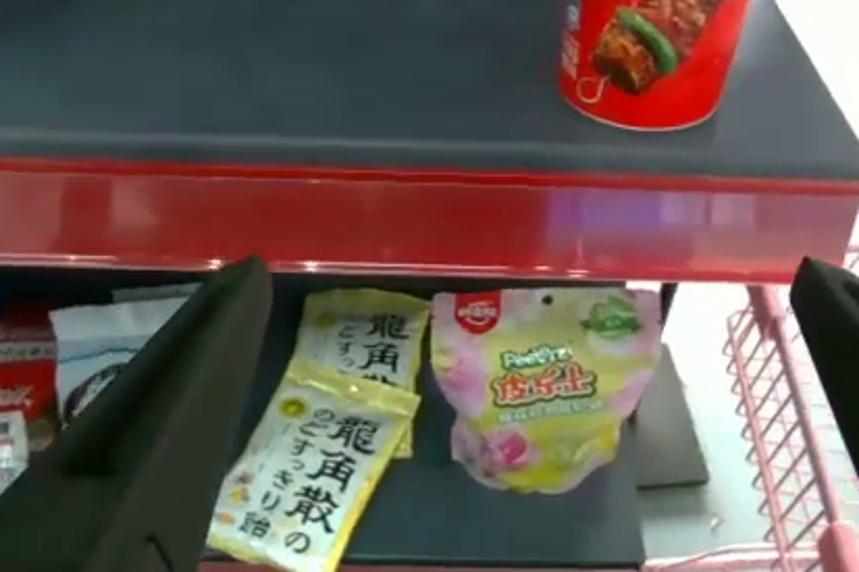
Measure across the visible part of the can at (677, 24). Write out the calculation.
Real size: about 6.2 cm
Edge pixels: (568, 7), (738, 34)
Size in the image = sqrt((738 - 568)^2 + (34 - 7)^2) = 172 px
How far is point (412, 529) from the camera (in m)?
0.603
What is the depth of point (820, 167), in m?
0.259
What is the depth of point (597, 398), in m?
0.558
